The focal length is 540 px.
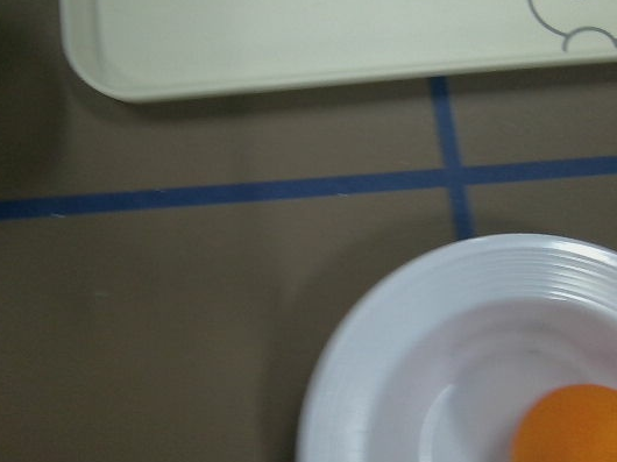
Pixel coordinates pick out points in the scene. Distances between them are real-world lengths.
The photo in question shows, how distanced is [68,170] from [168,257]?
6.5cm

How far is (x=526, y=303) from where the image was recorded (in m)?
0.245

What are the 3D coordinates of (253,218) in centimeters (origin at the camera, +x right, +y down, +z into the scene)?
(-2.7, -0.6, 26.4)

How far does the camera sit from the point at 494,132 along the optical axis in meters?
0.276

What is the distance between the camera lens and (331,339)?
260 millimetres

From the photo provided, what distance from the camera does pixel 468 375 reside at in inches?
10.04

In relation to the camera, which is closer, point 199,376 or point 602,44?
point 199,376

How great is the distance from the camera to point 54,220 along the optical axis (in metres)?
0.259

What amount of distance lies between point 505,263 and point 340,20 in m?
0.146

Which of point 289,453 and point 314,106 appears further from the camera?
point 314,106

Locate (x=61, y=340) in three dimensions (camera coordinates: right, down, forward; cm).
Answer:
(-11.7, 5.2, 25.4)

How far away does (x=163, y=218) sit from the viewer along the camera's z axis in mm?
262

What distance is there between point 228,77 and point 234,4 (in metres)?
0.039

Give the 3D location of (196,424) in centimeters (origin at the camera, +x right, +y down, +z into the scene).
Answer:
(-5.2, 9.0, 25.2)

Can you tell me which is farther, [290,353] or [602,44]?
[602,44]

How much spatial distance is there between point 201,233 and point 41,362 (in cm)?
9.6

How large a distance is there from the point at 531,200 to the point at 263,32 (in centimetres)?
15.9

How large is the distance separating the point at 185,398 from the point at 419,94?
0.189 m

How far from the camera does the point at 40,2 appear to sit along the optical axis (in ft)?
0.908

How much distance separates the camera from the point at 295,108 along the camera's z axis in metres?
0.272

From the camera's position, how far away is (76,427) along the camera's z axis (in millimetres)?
249
